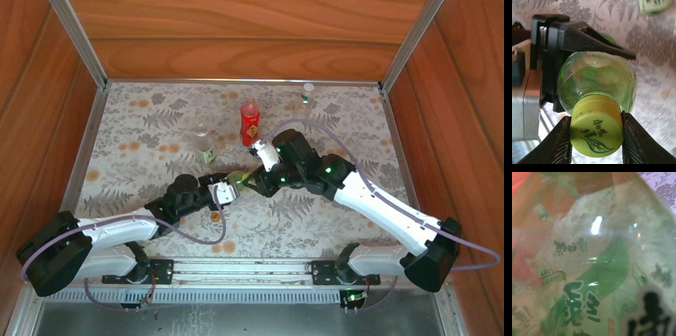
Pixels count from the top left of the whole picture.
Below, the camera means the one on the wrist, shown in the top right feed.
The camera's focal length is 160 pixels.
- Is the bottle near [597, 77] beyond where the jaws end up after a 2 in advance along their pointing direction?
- no
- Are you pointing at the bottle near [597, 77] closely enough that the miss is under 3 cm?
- yes
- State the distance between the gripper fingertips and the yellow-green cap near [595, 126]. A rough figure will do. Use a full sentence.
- The gap between the jaw tips and the yellow-green cap near [595, 126] is about 2 cm.
